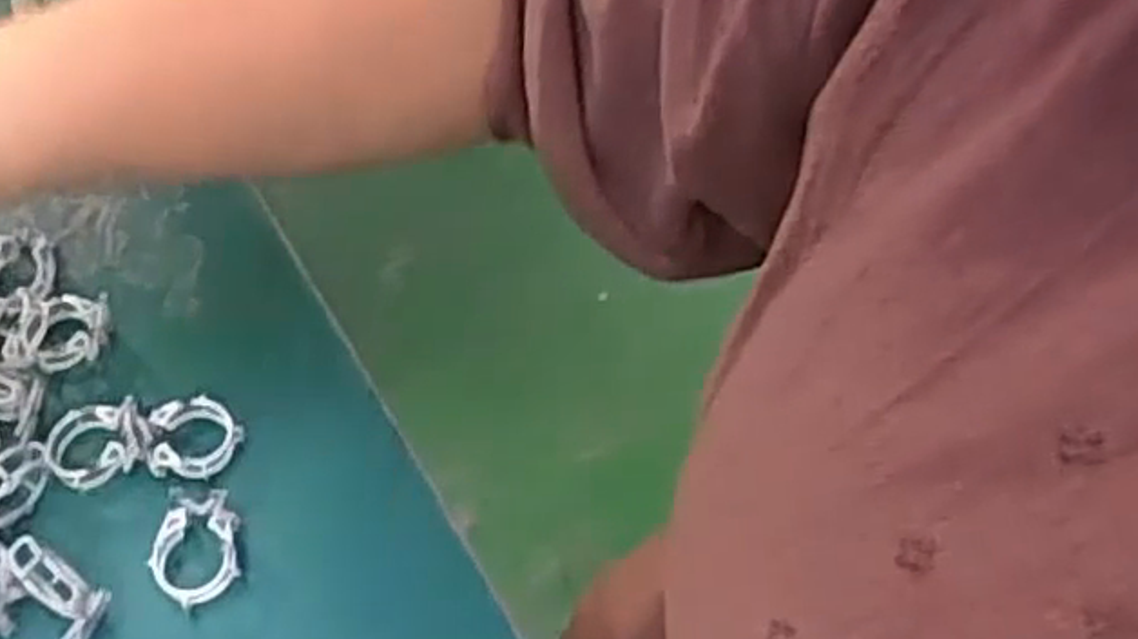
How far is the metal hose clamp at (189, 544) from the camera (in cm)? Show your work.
Endpoints: (193, 494), (193, 612)
Actual size ≈ 3.5 cm
Size in the image = 612 - 494 = 118 px
Focal length ≈ 1210 px
Distance = focal length · actual size / size in the image = 1210 · 3.5 / 118 = 35.9 cm
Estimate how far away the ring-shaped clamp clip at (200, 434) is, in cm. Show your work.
Endpoints: (149, 440), (244, 440)
Actual size ≈ 3.0 cm
Size in the image = 244 - 149 = 95 px
Distance = focal length · actual size / size in the image = 1210 · 3.0 / 95 = 38.2 cm
